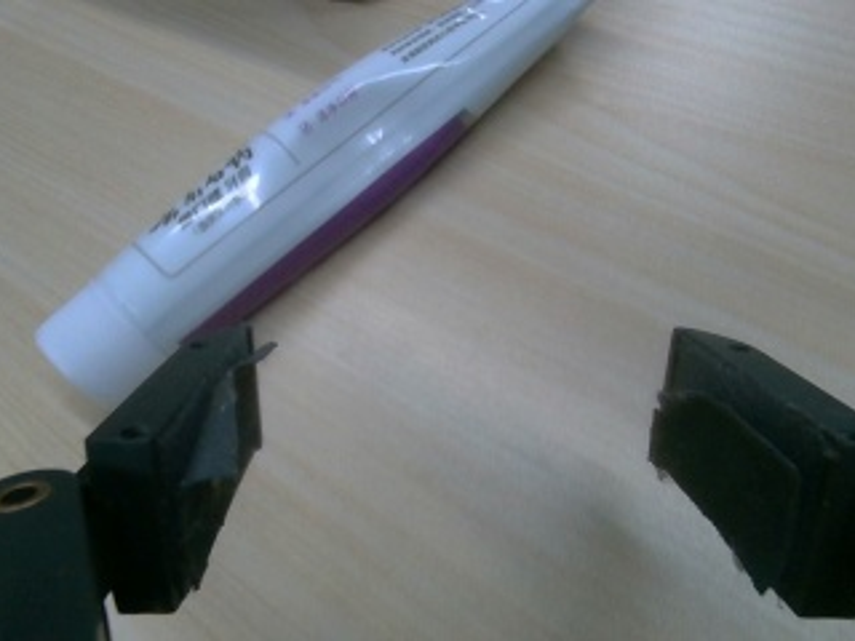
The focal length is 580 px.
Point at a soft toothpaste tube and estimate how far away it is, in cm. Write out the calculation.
Pixel: (316, 174)
Edges: (274, 122), (356, 228)
Size in the image = √((356 − 274)² + (228 − 122)²) = 134 px
True size ≈ 3.5 cm
Depth = focal length × true size / size in the image = 580 × 3.5 / 134 = 15.1 cm
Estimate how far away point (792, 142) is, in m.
0.166
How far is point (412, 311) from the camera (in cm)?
15.7
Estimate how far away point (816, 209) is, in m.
0.155
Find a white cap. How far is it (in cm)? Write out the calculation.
Pixel: (92, 343)
Edges: (68, 377), (127, 318)
Size in the image = √((127 − 68)² + (377 − 318)²) = 83 px
True size ≈ 1.9 cm
Depth = focal length × true size / size in the image = 580 × 1.9 / 83 = 13.3 cm
